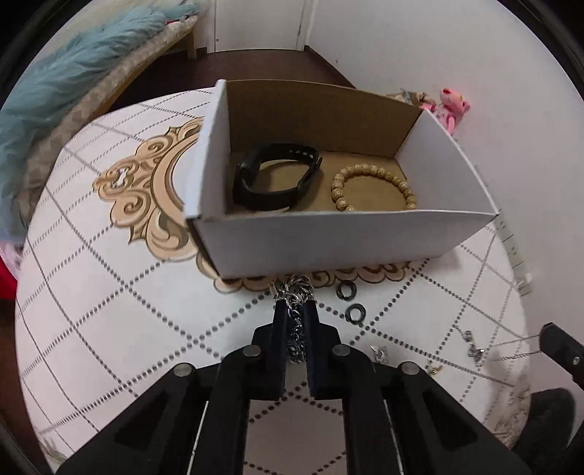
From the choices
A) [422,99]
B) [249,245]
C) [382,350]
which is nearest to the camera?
[249,245]

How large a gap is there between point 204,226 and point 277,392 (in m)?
0.06

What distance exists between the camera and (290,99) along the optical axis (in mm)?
143

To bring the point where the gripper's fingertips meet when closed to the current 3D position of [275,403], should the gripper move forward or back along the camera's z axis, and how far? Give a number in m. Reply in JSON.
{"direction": "back", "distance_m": 0.024}

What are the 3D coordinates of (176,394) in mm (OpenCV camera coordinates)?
(-37, 47, 53)

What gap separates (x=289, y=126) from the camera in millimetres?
165

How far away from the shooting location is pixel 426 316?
0.466ft

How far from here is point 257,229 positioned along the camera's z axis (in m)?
0.08

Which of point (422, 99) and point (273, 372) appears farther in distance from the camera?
point (422, 99)

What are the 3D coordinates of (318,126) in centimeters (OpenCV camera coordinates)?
(2.1, -10.3, 16.9)

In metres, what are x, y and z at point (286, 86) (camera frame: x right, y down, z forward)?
(-0.005, -0.117, 0.132)

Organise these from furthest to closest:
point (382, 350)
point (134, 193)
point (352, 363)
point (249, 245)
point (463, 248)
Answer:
point (463, 248) → point (134, 193) → point (382, 350) → point (249, 245) → point (352, 363)

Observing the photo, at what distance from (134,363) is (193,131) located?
0.21 meters

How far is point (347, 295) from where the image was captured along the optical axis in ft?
0.47

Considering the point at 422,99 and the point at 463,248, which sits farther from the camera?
the point at 422,99

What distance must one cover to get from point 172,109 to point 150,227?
0.584ft

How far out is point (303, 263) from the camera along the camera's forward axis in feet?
0.41

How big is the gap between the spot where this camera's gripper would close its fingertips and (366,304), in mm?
50

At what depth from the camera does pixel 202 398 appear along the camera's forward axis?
2.49 inches

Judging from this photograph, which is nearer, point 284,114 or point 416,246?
point 416,246

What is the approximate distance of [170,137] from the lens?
0.19 meters

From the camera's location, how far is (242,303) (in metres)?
0.13

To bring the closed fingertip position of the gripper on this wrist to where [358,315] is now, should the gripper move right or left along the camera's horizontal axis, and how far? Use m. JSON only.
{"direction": "right", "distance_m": 0.043}

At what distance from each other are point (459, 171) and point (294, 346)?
0.17 m

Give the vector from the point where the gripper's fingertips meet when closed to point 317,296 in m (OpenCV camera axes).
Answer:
(0.016, -0.004, 0.008)

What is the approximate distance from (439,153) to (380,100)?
6.6 cm

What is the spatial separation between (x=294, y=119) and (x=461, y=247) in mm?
195
